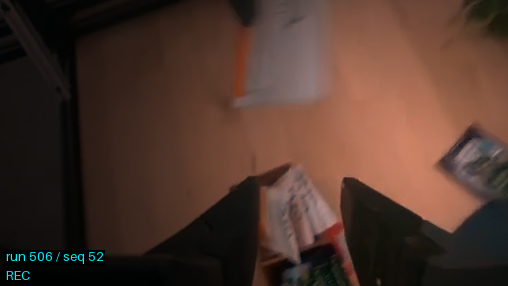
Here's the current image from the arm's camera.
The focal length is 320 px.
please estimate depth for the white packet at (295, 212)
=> 0.310 m
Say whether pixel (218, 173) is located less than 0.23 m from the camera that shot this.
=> no
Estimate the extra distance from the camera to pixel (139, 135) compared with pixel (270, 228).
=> 0.136 m
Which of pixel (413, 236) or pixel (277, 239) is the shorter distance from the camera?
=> pixel (413, 236)
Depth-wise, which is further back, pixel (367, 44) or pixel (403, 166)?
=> pixel (367, 44)
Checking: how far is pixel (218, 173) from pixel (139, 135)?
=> 0.130 m
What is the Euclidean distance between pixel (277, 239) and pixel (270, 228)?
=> 0.011 m
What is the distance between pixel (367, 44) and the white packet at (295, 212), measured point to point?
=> 0.252 m
